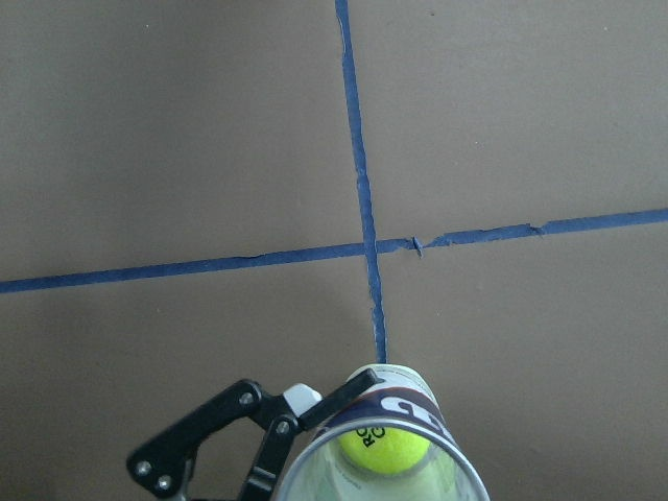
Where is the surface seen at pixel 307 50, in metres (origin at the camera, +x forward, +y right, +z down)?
(0.404, -0.023, -0.166)

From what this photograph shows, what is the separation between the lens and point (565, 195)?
376 mm

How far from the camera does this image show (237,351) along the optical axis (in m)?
0.39

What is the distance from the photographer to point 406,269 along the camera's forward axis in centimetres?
38.2

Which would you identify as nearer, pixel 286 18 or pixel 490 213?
pixel 490 213

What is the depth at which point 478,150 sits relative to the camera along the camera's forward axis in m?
0.38

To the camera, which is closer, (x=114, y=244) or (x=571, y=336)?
(x=571, y=336)

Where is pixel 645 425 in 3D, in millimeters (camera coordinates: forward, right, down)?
(357, 230, 131)

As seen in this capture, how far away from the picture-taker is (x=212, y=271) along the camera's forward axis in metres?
0.40

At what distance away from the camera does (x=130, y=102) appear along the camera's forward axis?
0.41 meters

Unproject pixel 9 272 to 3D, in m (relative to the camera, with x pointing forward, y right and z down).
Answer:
(0.413, -0.279, 0.021)

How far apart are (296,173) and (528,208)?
0.19 meters

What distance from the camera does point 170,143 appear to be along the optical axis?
1.341 ft

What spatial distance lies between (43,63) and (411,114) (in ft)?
1.07

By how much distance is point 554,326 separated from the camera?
14.51 inches

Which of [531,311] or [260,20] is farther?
[260,20]

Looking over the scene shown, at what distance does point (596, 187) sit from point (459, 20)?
0.17m

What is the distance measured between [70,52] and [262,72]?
17.5cm

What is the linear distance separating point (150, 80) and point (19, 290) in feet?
0.69

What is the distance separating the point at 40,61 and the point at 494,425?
1.607ft

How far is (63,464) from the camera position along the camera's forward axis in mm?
395
